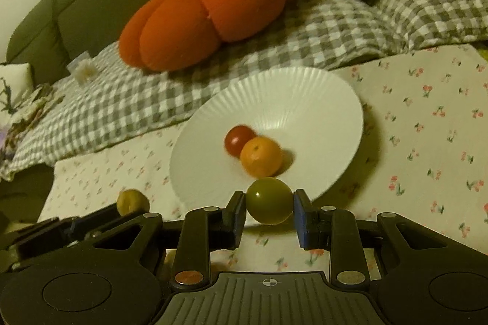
If the orange fruit near [261, 156] tows the small yellow-green fruit near [131, 199] behind it, which way is the pair heading in the image, right or left?
Answer:
right
Poking the small yellow-green fruit near [131, 199] so it moves toward the image's vertical centre line: right or left side?
Answer:
left
In a top-to-bottom list of what's in the photo, would the small yellow-green fruit near [131, 199] be placed after the red fruit near [240, 134]?
Answer:
yes
